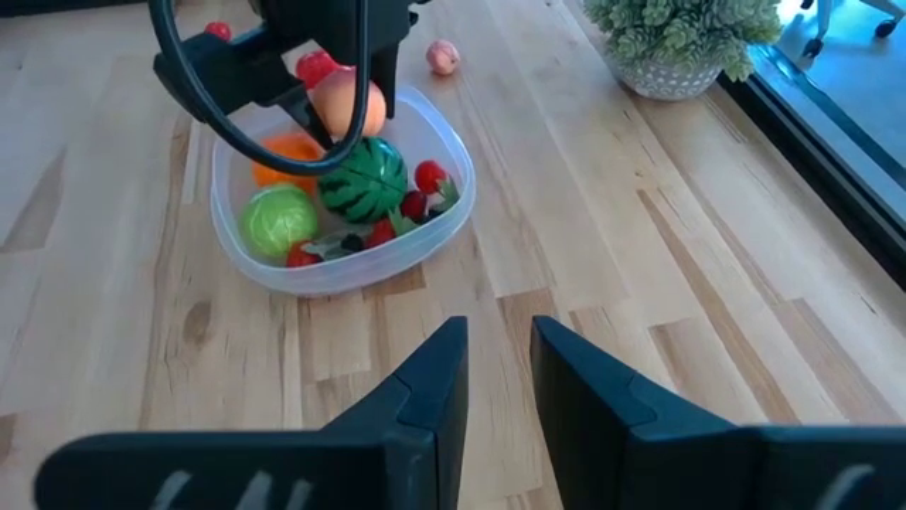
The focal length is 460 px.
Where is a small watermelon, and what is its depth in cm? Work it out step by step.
Pixel: (363, 189)
Edge pixels: (335, 213), (398, 154)
Apparent size = sqrt((398 - 335)^2 + (213 - 154)^2) = 86 px
True size ≈ 5.7 cm
Distance from the camera = focal length * true size / apparent size = 460 * 5.7 / 86 = 30.5 cm
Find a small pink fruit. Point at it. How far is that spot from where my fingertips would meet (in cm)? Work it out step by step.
Where the fingertips would meet: at (506, 337), depth ≈ 10.9 cm
Small pink fruit: at (442, 55), depth ≈ 44.1 cm
Forward = object depth - fingertip depth = 44.1 - 10.9 = 33.2 cm
Right of the fingertips ≈ -2.9 cm
Down from the fingertips ≈ -21.3 cm
Distance = sqrt(forward^2 + right^2 + down^2) = sqrt(33.2^2 + (-2.9)^2 + (-21.3)^2) = 39.6 cm
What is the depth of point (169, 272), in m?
0.325
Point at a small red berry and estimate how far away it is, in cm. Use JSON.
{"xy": [429, 172], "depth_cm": 31.9}
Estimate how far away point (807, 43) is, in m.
2.421
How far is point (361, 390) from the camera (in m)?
0.278
